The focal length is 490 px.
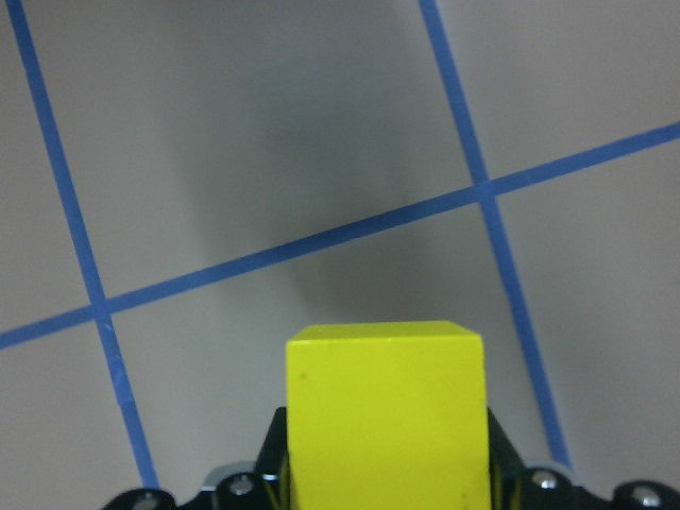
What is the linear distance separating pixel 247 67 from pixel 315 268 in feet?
0.421

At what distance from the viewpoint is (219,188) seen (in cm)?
29.7

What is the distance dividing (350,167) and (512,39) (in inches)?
4.83

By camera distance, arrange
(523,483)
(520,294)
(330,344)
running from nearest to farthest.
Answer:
(523,483) < (330,344) < (520,294)

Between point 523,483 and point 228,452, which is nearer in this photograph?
point 523,483

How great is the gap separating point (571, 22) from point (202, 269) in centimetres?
26.4

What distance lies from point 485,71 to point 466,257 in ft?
0.365

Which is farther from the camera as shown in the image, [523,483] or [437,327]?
[437,327]

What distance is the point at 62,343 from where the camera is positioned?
29.9 cm

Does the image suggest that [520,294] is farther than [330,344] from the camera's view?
Yes

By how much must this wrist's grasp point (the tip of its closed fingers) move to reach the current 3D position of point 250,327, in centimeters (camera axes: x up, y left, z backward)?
(1.5, 6.8, -13.5)

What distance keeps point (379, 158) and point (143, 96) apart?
5.85 inches

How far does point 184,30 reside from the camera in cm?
30.0

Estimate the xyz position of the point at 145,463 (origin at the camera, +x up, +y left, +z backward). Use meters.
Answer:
(-0.125, 0.119, -0.296)

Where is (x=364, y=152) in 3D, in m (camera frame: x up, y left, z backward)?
(0.063, -0.013, -0.295)

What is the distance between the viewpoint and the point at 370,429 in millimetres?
129

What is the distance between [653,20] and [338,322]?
25.8 cm

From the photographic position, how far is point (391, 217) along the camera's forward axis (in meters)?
0.294

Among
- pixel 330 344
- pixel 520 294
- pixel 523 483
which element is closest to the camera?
pixel 523 483

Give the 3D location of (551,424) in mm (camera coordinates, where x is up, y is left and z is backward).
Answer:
(-98, -123, -289)

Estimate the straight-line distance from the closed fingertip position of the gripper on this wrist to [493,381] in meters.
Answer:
0.151

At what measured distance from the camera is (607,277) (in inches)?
11.37

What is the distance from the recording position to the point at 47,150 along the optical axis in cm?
30.1

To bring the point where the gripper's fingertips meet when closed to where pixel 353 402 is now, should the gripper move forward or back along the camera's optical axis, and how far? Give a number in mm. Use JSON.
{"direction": "back", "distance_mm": 31}

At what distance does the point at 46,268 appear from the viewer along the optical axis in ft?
0.984

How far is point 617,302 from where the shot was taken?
288 mm

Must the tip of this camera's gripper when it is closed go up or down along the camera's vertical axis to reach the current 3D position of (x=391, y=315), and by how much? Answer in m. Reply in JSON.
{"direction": "up", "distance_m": 0.023}
